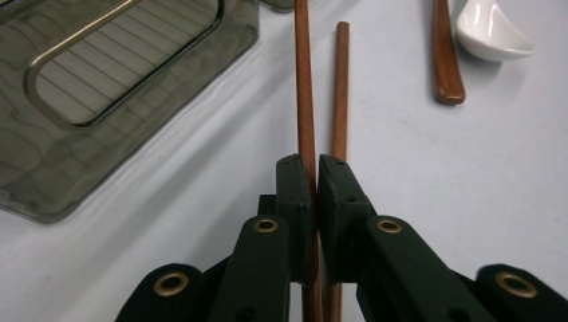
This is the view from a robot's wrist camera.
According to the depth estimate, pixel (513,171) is 0.146 meters from the camera.
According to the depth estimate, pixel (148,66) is 0.164 meters from the camera.
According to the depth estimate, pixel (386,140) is 0.151 meters from the camera.
